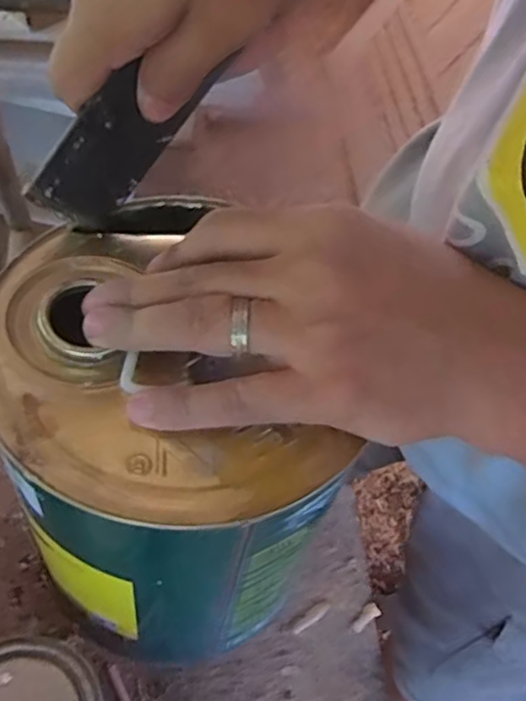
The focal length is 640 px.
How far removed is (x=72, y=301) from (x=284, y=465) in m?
0.113

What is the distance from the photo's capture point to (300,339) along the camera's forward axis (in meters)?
0.220

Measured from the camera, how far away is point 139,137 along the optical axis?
0.882 feet

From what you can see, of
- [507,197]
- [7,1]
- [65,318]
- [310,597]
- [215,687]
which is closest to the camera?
[507,197]

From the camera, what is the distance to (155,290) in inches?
9.64

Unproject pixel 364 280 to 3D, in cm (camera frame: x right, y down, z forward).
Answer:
(3.4, -2.4, 22.5)

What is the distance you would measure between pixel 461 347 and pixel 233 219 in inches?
3.72

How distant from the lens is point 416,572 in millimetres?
567

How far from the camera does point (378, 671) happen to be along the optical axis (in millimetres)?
375

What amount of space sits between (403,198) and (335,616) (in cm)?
28.8

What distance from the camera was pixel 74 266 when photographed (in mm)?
274

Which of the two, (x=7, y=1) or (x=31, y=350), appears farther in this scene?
(x=7, y=1)

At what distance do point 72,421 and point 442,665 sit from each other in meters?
0.468

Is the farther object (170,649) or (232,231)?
(170,649)

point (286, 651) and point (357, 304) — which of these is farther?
point (286, 651)

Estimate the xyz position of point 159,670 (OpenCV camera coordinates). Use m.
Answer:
(-0.060, 0.184, 0.354)

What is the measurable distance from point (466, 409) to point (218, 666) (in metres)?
0.227

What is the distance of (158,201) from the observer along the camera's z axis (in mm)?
302

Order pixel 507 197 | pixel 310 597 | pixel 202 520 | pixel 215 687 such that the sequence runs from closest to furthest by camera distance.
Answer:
pixel 202 520, pixel 507 197, pixel 215 687, pixel 310 597

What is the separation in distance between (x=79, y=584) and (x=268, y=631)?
12.2 cm

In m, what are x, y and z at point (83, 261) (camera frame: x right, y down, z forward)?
(-0.080, -0.039, 0.277)

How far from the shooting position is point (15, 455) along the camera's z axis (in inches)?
8.40

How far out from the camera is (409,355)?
0.729 feet
